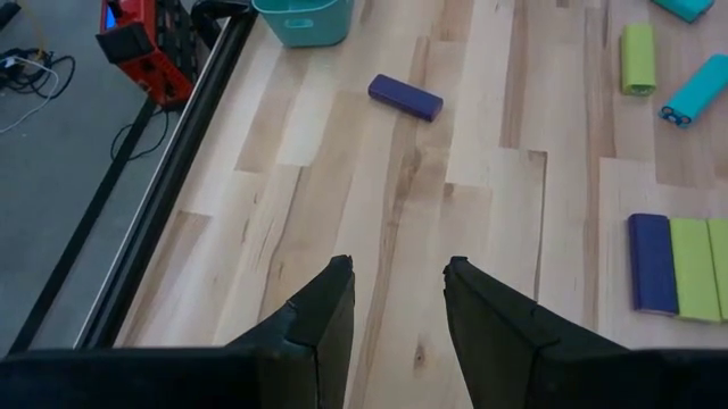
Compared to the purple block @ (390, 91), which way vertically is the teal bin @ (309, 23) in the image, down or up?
Up.
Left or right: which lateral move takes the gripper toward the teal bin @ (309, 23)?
Left.
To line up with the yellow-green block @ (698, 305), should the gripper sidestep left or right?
Right.
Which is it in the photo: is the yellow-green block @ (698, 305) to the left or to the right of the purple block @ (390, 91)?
Right.
